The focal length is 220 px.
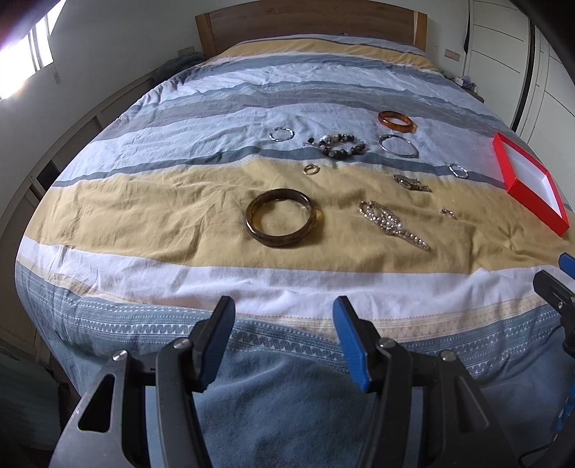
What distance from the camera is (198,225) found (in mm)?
241

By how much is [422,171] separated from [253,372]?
1.082 ft

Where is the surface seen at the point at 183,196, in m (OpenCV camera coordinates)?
(-0.137, -0.062, 0.271)

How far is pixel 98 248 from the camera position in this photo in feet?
0.788

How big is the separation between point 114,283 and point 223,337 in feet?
0.673

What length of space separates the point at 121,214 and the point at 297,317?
0.298m

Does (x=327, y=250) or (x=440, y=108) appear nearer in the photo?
(x=327, y=250)

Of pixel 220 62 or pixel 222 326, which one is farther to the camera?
pixel 220 62

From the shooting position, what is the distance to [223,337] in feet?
0.308

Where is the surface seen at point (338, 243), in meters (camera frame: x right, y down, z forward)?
(0.051, 0.001, 0.208)

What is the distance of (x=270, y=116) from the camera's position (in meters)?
0.377

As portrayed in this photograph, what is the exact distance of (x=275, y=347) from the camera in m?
0.146

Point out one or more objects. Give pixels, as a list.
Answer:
- red box (530,182)
- amber bangle (396,121)
- low shelf (46,169)
- dark brown bangle (282,217)
- silver hoop (398,146)
- bead bracelet (342,144)

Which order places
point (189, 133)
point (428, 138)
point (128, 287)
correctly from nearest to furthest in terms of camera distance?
point (128, 287) → point (428, 138) → point (189, 133)

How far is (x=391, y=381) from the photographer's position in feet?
0.179

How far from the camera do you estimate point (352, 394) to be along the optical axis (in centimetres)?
11.2

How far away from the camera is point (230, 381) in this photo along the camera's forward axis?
12.2 centimetres

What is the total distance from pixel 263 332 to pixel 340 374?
63 millimetres
